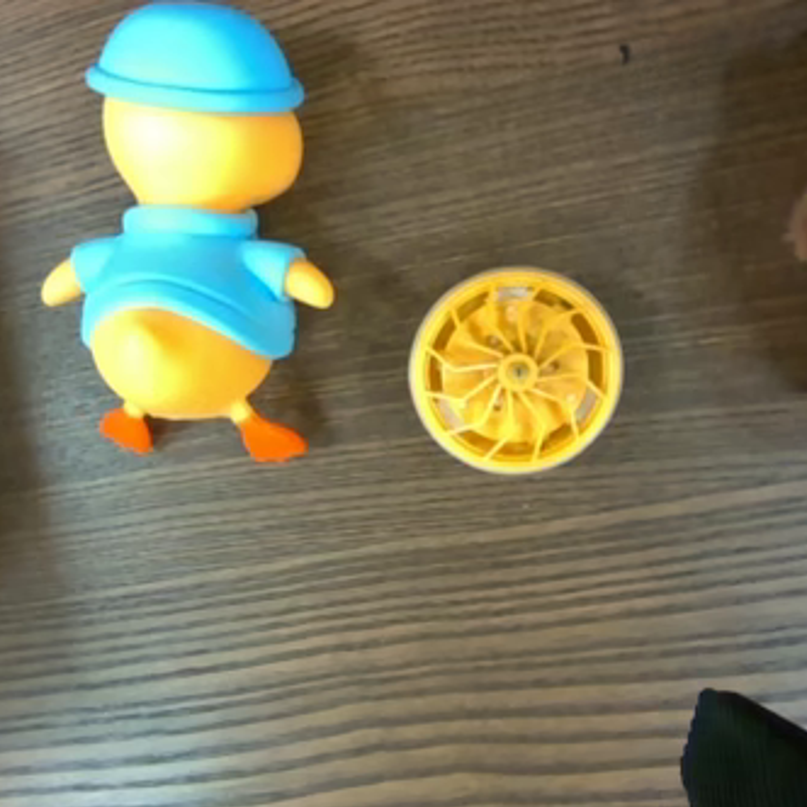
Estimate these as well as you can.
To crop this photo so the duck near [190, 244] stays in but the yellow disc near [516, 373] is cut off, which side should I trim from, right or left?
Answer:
Right.
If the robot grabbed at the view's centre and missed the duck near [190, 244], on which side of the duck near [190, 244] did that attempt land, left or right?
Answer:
Right.
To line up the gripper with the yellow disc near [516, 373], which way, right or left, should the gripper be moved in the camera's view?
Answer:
Right.
